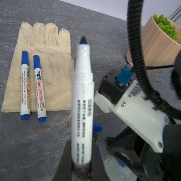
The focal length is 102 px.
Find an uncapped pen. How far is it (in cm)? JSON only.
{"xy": [82, 100], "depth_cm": 5.6}
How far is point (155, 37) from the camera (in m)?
0.252
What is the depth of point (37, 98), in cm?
18.3
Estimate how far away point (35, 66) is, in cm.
21.3
